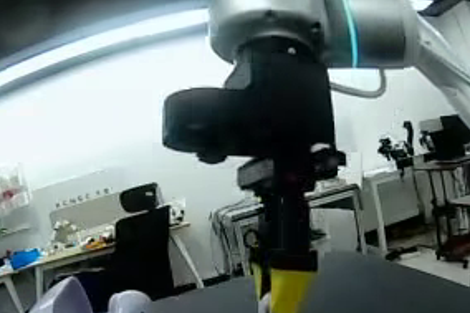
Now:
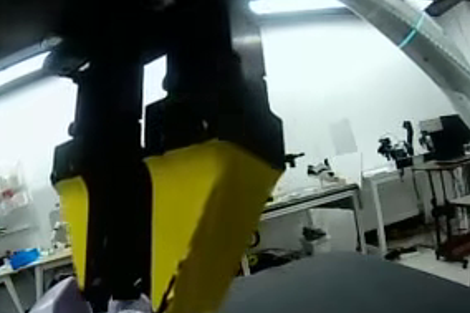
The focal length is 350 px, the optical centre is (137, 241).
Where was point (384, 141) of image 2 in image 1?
[385, 141]
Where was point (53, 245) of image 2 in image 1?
[54, 246]
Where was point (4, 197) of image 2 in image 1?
[4, 198]
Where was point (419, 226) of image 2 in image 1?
[420, 226]
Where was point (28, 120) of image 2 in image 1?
[30, 120]
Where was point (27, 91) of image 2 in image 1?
[28, 92]
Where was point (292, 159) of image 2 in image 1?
hidden
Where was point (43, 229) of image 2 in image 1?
[44, 229]
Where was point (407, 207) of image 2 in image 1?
[408, 208]
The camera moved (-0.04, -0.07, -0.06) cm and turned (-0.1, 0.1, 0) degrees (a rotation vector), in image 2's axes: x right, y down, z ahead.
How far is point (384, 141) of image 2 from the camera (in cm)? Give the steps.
In image 1: (385, 141)
Lens distortion: too large to triangulate
Depth by eye ≈ 230.5 cm
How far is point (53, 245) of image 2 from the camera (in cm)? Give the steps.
In image 1: (54, 246)
Lens distortion: small
Without the rotation = (54, 246) rotated by (0.1, -0.1, 0) degrees = (53, 245)
Disparity in x = 53 - 53 = 0 px, too small to triangulate
Depth by eye ≈ 320.8 cm
